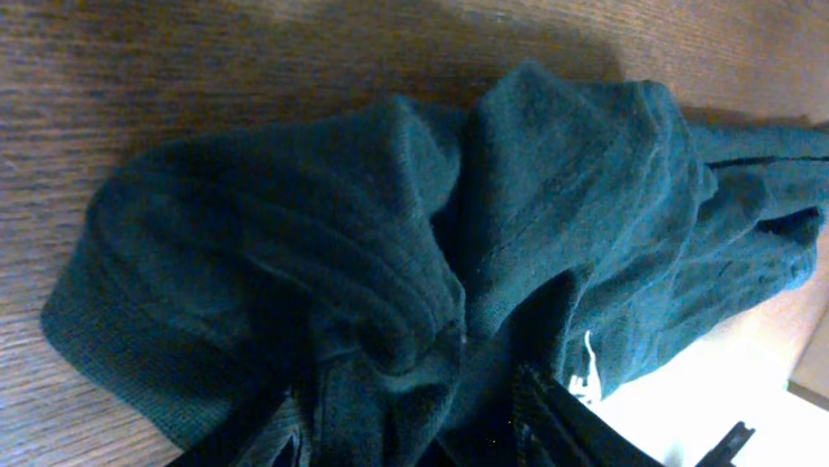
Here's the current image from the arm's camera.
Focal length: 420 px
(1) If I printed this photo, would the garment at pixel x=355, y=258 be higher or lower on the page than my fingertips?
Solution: higher
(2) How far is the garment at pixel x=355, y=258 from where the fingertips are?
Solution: 1.8 inches
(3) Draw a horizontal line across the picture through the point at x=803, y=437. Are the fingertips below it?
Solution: no
